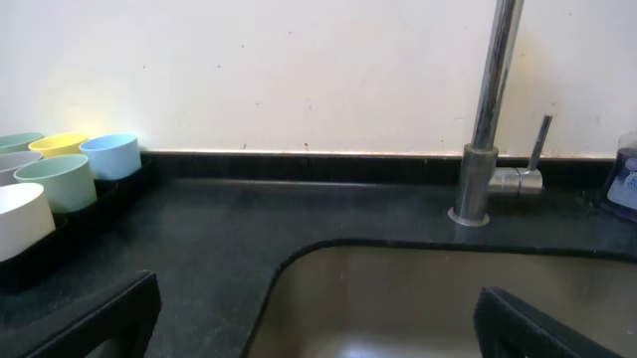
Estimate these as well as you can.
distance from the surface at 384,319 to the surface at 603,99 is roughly 40.8 cm
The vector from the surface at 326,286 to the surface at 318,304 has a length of 2.4 cm.
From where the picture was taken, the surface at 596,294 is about 36.4 cm away.
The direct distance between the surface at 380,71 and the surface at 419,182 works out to 17.5 cm.
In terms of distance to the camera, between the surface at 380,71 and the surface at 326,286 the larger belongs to the surface at 380,71.
